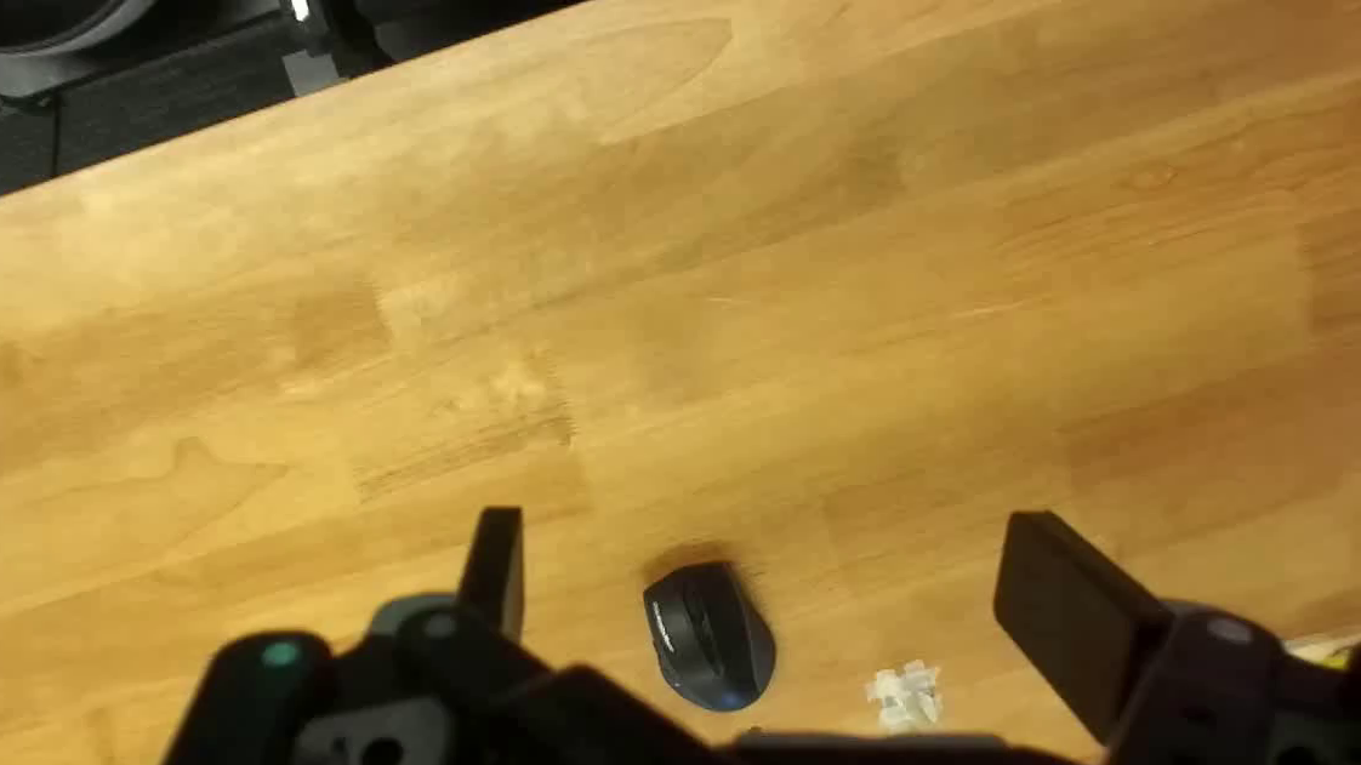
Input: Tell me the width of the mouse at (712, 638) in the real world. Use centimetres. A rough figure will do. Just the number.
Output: 7
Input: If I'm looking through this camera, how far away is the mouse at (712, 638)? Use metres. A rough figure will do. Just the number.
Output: 0.53
